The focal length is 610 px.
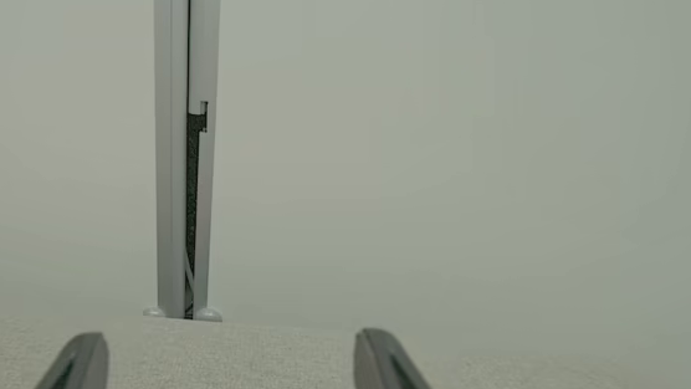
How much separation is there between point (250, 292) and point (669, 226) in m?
0.493

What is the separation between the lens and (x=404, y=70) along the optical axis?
27.54 inches

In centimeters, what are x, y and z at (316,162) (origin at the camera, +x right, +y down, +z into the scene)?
(-3.6, -3.6, 71.8)

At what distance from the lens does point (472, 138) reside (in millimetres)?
729

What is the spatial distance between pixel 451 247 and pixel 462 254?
0.62 inches

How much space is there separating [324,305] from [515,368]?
33.0 cm

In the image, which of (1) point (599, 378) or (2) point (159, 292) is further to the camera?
(2) point (159, 292)

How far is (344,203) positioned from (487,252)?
0.593 feet

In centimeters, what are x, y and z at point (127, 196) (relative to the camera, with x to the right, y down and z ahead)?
(-25.7, 0.2, 69.4)

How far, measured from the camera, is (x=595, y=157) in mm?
750

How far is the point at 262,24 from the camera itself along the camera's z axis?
2.199 feet

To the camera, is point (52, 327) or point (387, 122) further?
point (387, 122)

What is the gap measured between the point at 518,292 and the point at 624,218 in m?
0.142

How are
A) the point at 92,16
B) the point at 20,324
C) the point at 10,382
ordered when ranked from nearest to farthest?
the point at 10,382, the point at 20,324, the point at 92,16

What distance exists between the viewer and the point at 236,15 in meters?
0.664

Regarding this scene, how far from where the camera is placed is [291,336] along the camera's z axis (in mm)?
471

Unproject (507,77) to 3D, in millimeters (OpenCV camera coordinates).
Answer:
(168, -123, 714)

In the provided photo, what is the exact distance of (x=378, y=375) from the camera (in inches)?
3.66

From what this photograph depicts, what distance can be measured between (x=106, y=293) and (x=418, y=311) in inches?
15.36

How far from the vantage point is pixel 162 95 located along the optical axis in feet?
2.197

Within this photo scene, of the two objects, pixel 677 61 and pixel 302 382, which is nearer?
pixel 302 382

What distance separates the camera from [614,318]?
81.3 cm

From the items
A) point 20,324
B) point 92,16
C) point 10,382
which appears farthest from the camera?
point 92,16
